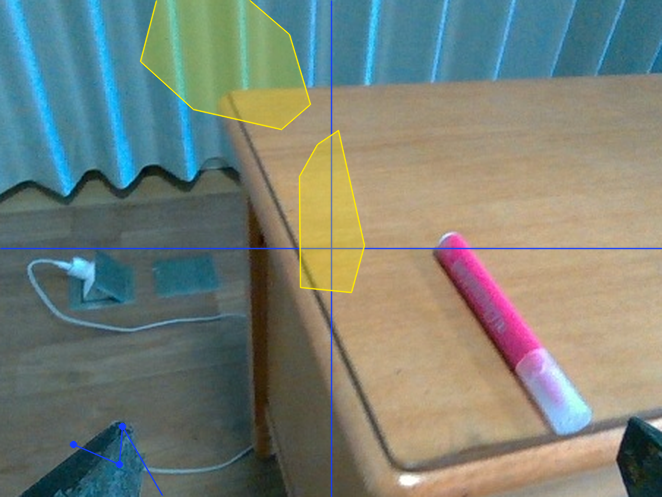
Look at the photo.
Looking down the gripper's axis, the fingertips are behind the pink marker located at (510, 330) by 16.9 centimetres.
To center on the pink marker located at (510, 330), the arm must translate right.
